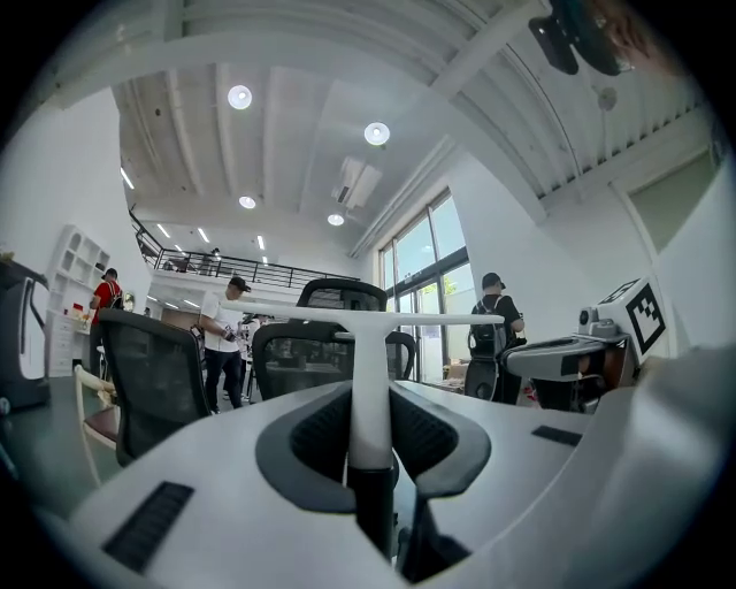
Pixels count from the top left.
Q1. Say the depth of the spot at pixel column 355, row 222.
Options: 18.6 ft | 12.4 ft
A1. 18.6 ft

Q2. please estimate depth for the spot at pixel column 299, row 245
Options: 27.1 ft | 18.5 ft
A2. 18.5 ft

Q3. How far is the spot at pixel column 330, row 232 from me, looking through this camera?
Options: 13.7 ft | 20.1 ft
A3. 20.1 ft

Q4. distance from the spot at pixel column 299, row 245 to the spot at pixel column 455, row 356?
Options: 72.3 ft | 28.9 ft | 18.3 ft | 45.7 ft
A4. 18.3 ft

